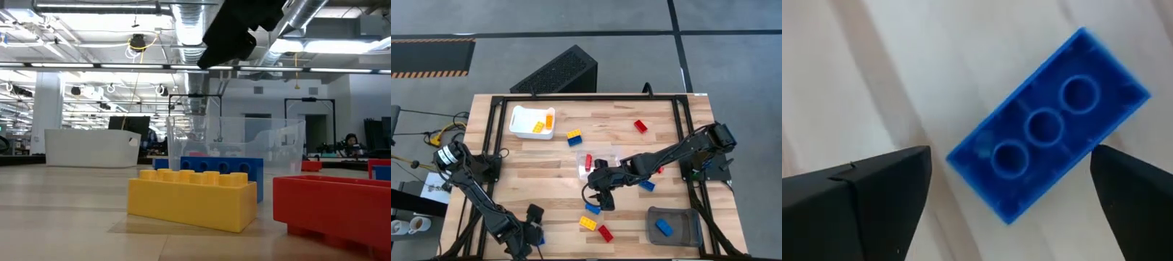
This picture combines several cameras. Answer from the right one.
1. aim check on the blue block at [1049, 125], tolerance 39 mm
Yes
